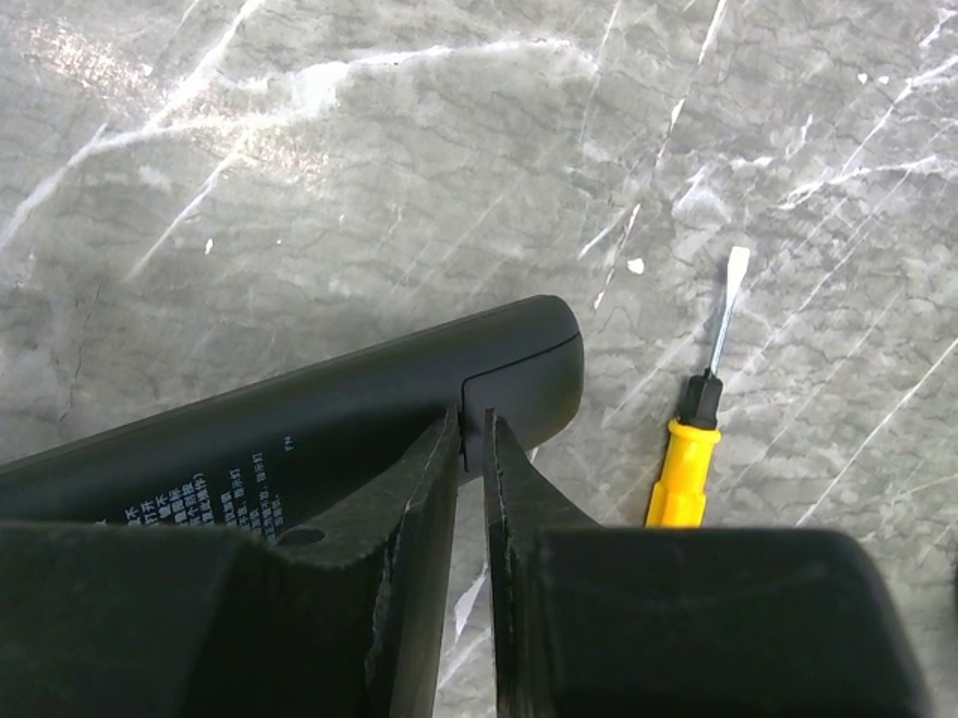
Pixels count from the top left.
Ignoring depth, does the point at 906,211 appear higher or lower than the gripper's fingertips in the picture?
Higher.
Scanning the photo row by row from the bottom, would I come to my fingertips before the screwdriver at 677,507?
No.
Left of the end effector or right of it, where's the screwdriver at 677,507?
Right.
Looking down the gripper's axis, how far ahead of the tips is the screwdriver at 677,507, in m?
0.017 m.
